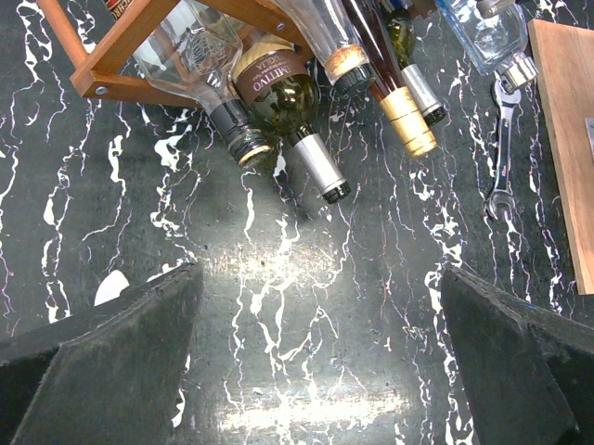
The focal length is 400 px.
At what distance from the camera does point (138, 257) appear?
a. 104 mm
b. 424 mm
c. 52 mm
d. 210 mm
b. 424 mm
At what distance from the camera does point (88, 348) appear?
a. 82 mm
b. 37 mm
a. 82 mm
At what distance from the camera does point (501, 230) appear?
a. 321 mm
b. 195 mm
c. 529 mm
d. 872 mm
c. 529 mm
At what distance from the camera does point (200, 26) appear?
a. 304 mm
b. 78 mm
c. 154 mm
a. 304 mm
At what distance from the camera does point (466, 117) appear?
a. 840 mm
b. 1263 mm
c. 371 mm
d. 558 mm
d. 558 mm
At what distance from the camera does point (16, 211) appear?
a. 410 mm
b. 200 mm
a. 410 mm
